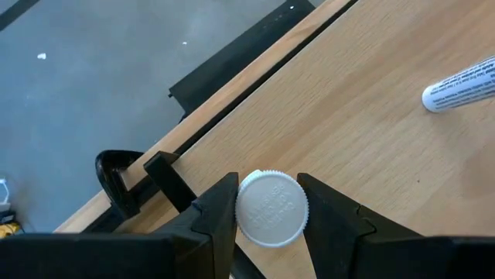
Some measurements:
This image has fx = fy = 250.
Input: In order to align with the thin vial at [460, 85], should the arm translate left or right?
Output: right
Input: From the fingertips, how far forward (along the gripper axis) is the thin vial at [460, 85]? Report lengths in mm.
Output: 28mm
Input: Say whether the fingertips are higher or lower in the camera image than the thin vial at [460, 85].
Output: lower
